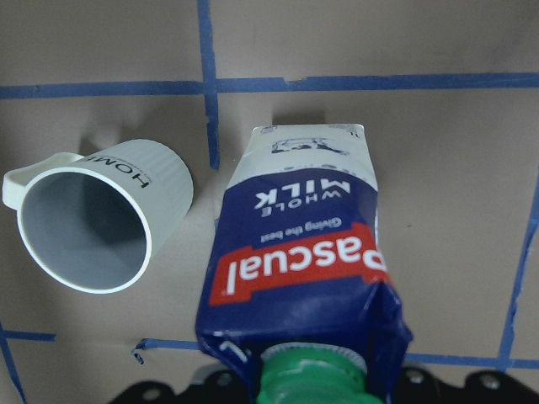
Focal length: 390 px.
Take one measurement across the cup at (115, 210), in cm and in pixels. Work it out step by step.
Actual size ≈ 12.0 cm
Edges: (25, 245), (192, 182)
Size in pixels = √((192 - 25)² + (245 - 182)²) = 178 px
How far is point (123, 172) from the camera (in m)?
0.232
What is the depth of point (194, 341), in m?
0.372
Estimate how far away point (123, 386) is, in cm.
40.4
